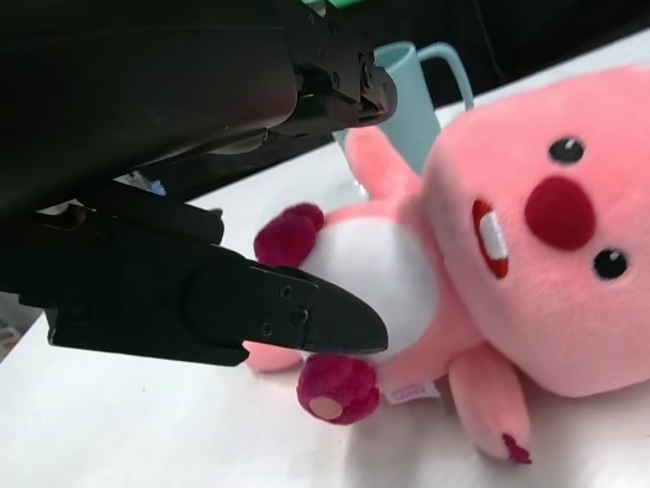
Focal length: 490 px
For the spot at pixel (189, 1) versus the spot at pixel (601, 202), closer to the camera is the spot at pixel (189, 1).
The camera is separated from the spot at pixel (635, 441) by 181 millimetres.
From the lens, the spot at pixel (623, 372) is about 158 millimetres away.
